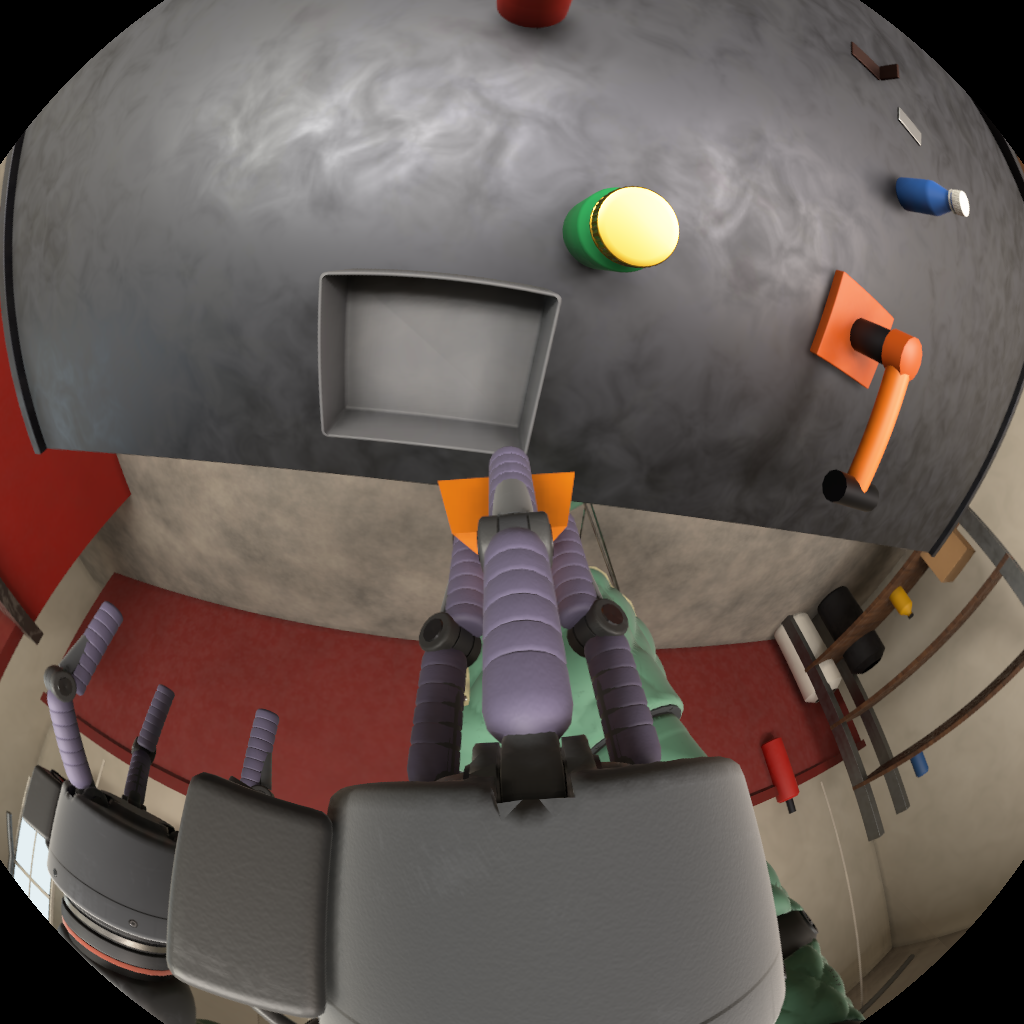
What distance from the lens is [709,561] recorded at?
5.832 feet

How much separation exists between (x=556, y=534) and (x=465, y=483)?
38mm

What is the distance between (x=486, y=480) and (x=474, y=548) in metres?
0.03

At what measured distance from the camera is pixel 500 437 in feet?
1.10

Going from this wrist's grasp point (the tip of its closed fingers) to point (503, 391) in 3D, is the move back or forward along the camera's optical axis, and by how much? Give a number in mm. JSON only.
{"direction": "forward", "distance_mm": 202}

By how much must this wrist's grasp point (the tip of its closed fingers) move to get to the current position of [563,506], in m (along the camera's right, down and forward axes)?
(0.016, -0.007, -0.011)

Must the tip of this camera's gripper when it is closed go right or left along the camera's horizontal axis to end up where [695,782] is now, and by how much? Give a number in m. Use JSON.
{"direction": "right", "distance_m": 0.022}

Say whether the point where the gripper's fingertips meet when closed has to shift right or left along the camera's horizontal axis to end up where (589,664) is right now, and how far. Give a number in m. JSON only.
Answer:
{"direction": "right", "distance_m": 0.022}

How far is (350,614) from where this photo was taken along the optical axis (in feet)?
6.25

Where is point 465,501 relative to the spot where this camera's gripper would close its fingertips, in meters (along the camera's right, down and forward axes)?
(-0.017, -0.009, -0.007)

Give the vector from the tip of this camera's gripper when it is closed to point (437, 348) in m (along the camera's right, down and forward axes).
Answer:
(-0.067, -0.150, 0.172)

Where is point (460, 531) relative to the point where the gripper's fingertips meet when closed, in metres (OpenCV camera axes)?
(-0.017, 0.001, -0.017)

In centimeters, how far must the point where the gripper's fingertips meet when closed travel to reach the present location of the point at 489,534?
5.3

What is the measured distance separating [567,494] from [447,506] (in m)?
0.04

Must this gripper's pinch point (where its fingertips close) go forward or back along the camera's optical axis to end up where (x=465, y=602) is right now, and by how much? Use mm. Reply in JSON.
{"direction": "back", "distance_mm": 21}

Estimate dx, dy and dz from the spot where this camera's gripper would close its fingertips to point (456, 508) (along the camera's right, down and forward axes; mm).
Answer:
(-19, -6, -9)

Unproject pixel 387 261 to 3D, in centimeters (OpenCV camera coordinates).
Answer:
(-10.6, -21.3, 25.5)

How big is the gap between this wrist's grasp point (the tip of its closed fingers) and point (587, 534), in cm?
151.2

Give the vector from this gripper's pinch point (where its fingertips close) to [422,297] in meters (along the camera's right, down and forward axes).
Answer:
(-0.077, -0.188, 0.143)

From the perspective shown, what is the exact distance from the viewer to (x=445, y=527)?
1543 millimetres
